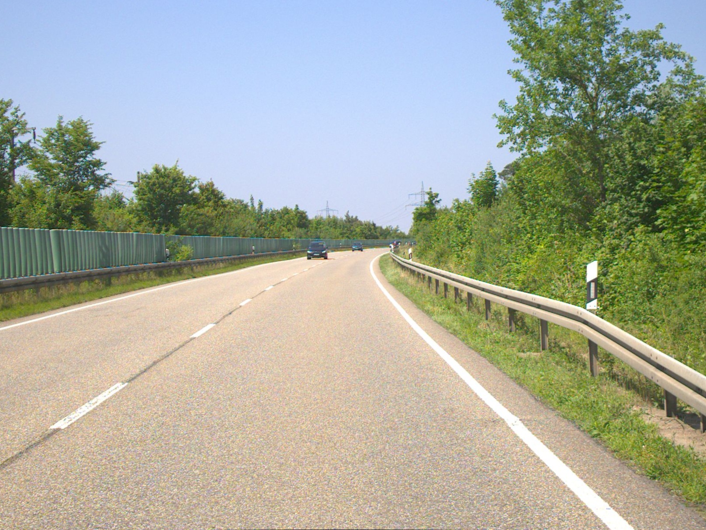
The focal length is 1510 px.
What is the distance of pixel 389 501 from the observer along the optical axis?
29.7 feet

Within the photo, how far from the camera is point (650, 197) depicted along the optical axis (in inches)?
1190

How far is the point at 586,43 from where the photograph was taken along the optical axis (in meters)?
33.9

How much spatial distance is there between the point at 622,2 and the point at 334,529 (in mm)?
28953

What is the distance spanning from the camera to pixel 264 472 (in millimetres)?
10217

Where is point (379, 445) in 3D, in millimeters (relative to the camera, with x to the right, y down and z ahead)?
(204, 1366, 11504)

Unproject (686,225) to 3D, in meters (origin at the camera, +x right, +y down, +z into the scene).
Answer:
(5.81, -0.67, 26.41)

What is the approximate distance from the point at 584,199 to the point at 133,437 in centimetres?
2512

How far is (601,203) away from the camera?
3589 centimetres

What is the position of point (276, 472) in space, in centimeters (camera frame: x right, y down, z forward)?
(-52, 139, 1022)

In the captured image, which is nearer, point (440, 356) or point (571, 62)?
point (440, 356)

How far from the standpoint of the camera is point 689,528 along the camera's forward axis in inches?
330

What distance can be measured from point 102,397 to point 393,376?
3.81 m

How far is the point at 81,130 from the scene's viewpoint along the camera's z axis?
62.1 m

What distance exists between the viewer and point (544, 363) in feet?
61.4

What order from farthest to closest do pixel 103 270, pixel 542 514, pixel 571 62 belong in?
pixel 103 270 > pixel 571 62 > pixel 542 514

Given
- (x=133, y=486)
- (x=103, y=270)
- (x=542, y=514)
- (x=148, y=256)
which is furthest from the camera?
(x=148, y=256)

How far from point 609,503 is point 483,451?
2.33 metres

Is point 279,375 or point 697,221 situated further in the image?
point 697,221

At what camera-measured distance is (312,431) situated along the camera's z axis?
40.7 ft

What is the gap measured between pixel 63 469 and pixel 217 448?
59.1 inches

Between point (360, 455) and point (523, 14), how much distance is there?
84.1ft

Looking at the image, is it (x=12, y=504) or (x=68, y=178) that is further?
(x=68, y=178)
